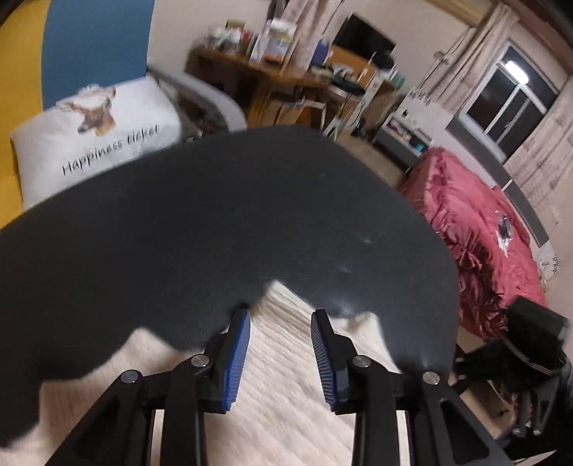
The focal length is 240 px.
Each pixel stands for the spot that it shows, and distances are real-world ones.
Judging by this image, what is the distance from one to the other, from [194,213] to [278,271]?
126 mm

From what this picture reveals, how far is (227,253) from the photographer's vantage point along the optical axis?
262 millimetres

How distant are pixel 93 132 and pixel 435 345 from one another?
84.9cm

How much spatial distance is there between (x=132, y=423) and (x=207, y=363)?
0.035 meters

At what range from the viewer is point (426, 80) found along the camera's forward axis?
1.941 m

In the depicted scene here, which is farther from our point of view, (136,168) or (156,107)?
(156,107)

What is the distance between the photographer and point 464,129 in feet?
6.211

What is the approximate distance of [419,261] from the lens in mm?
395

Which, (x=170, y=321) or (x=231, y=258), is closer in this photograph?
(x=170, y=321)

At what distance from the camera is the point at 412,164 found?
2.186 meters

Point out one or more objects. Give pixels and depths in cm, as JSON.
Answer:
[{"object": "cluttered wooden desk", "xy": [285, 70], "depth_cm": 96.4}, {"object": "red bedspread", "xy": [478, 229], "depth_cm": 68.4}, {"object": "white deer cushion", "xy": [99, 136], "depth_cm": 42.8}, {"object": "black table", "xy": [208, 233], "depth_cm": 26.8}]

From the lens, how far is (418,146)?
215.8cm

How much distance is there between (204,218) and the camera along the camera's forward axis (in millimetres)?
280

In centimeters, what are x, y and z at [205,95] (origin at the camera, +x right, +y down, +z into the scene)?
(-21.5, -38.0, 54.5)

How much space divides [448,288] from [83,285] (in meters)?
0.574

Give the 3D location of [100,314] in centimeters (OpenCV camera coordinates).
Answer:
(-17.6, 7.3, 16.4)

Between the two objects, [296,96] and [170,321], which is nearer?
[170,321]

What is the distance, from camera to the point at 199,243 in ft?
0.843
